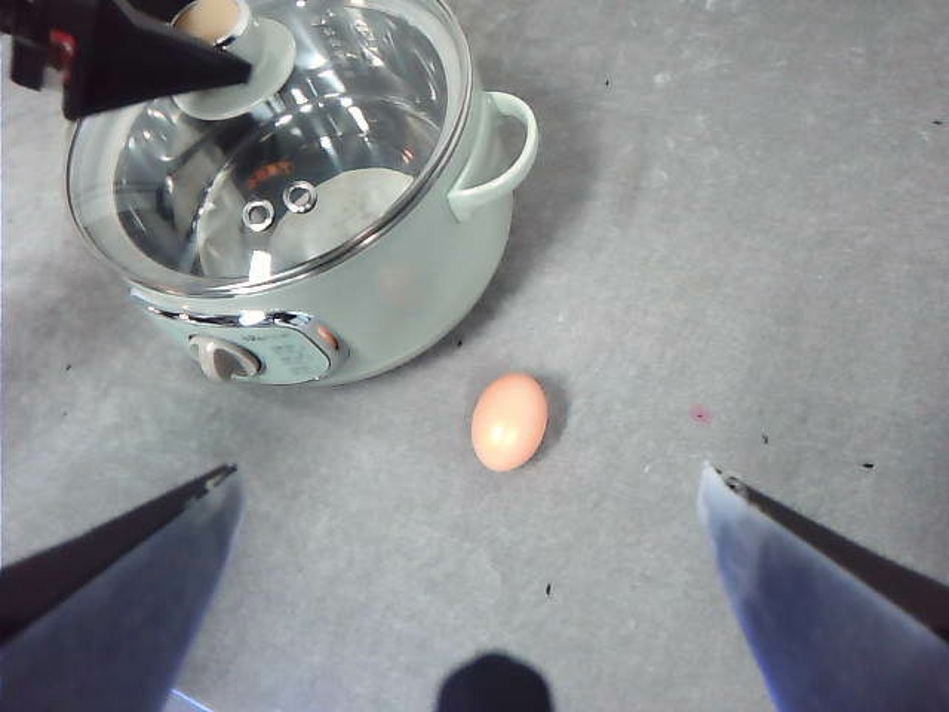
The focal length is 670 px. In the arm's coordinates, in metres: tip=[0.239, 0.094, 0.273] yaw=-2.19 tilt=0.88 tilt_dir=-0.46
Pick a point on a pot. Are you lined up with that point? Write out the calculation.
Pot: pixel (417, 282)
Going straight down, the gripper lands at: (569, 631)
Gap right in the picture ≈ -0.068 m
Gap up in the picture ≈ 0.168 m
Picture right, in the arm's axes = (cos(yaw), sin(yaw)) = (cos(-2.19), sin(-2.19)) = (-0.580, -0.814)
Picture up, in the arm's axes = (-sin(yaw), cos(yaw)) = (0.814, -0.580)
Move = gap right * picture right + gap up * picture up = -0.068 * (-0.580, -0.814) + 0.168 * (0.814, -0.580) = (0.176, -0.042) m
New position = tip + move = (0.239, 0.094) + (0.176, -0.042) = (0.415, 0.052) m
Length of the move = sqrt(0.176^2 + (-0.042)^2) = 0.181 m
Lined up (within 0.02 m)? 0.181 >= 0.02, so no
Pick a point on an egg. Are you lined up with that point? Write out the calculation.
Egg: pixel (510, 420)
Going straight down, the gripper lands at: (569, 631)
Gap right in the picture ≈ -0.024 m
Gap up in the picture ≈ 0.107 m
Picture right, in the arm's axes = (cos(yaw), sin(yaw)) = (cos(-2.19), sin(-2.19)) = (-0.580, -0.814)
Picture up, in the arm's axes = (-sin(yaw), cos(yaw)) = (0.814, -0.580)
Move = gap right * picture right + gap up * picture up = -0.024 * (-0.580, -0.814) + 0.107 * (0.814, -0.580) = (0.101, -0.043) m
New position = tip + move = (0.239, 0.094) + (0.101, -0.043) = (0.340, 0.051) m
Length of the move = sqrt(0.101^2 + (-0.043)^2) = 0.110 m
Lined up (within 0.02 m)? 0.110 >= 0.02, so no
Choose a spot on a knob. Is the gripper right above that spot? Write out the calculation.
Knob: pixel (270, 63)
Going straight down, the gripper lands at: (569, 631)
Gap right in the picture ≈ -0.127 m
Gap up in the picture ≈ 0.251 m
Picture right, in the arm's axes = (cos(yaw), sin(yaw)) = (cos(-2.19), sin(-2.19)) = (-0.580, -0.814)
Picture up, in the arm's axes = (-sin(yaw), cos(yaw)) = (0.814, -0.580)
Move = gap right * picture right + gap up * picture up = -0.127 * (-0.580, -0.814) + 0.251 * (0.814, -0.580) = (0.278, -0.042) m
New position = tip + move = (0.239, 0.094) + (0.278, -0.042) = (0.517, 0.052) m
Length of the move = sqrt(0.278^2 + (-0.042)^2) = 0.281 m
Lined up (within 0.02 m)? 0.281 >= 0.02, so no
